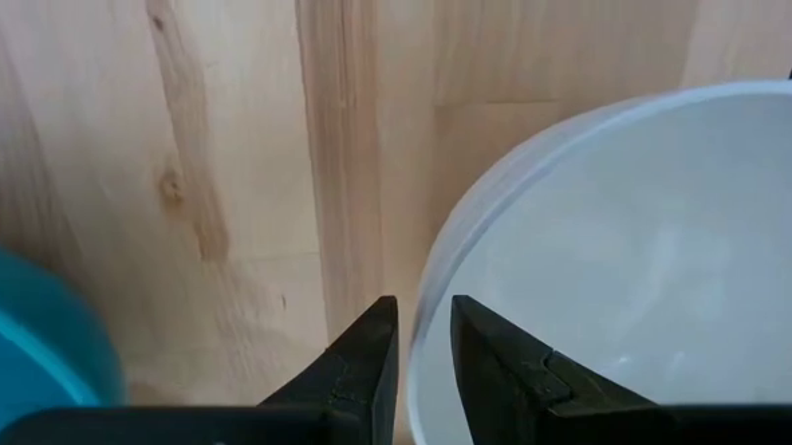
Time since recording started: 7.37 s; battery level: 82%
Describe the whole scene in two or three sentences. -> A large, smooth white dish with a curved rim takes up the right side of a light wooden surface, and part of a rounded blue object shows at the lower left. Two black gripper fingers reach in from the bottom edge, near the dish's rim. The wood has visible grain, plank seams and a few knots.
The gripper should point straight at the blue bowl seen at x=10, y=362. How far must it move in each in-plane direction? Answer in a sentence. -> Move the gripper 150 mm to the left and 40 mm down.
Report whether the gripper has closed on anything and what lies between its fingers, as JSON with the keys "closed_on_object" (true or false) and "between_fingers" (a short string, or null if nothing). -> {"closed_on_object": false, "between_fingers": "rim of the white dish"}
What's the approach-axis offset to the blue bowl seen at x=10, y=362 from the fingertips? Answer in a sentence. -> I'd say 37 mm.
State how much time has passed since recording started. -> 7.37 seconds have passed since recording started.
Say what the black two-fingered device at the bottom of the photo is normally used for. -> It is normally used for grasping and moving objects.
